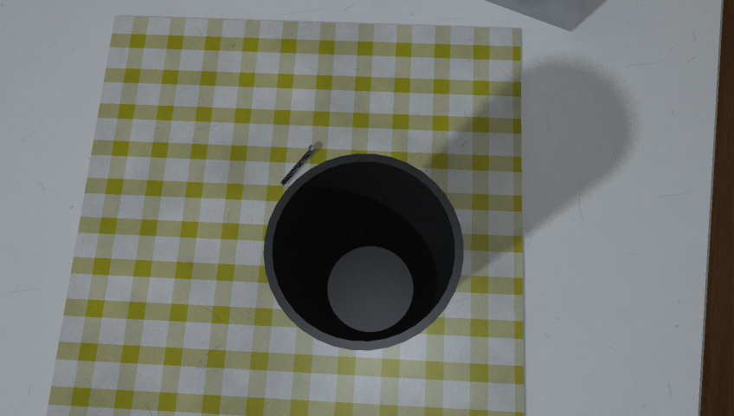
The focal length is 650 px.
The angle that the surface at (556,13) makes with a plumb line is 0 deg.
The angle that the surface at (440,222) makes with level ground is 84 deg.
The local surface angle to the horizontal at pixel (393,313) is 0 deg.
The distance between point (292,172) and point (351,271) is 2.4 in.
